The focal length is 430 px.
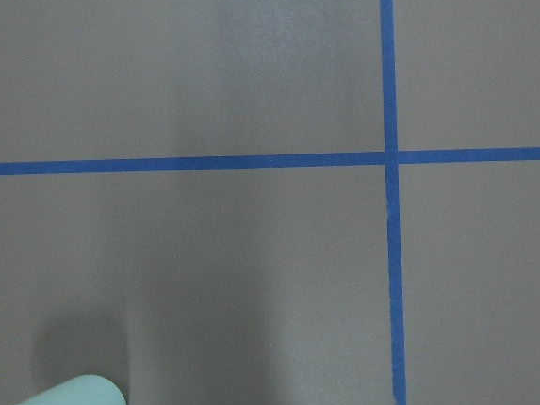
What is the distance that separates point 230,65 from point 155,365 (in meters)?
0.239

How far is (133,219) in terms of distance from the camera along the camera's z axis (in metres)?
0.340

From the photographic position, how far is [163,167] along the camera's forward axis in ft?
1.115

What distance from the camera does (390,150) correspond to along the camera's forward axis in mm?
333

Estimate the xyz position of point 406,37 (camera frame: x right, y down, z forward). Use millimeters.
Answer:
(106, -128, 333)

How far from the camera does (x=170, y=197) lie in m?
0.339

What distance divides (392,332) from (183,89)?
247 millimetres

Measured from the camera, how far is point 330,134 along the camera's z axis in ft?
1.098

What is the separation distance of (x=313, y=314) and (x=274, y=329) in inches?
1.25

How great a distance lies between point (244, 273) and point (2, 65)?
0.831 feet

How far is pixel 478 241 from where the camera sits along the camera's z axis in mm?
329

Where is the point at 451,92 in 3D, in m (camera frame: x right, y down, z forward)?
(0.140, -0.085, 0.331)

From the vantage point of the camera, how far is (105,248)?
340mm

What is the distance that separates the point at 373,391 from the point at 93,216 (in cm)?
25.3

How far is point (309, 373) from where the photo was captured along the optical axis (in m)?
0.332

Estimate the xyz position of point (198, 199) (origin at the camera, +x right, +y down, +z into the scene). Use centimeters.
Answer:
(-5.5, -0.3, 33.8)

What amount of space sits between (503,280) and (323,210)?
146 millimetres

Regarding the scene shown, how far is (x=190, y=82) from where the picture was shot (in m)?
0.340
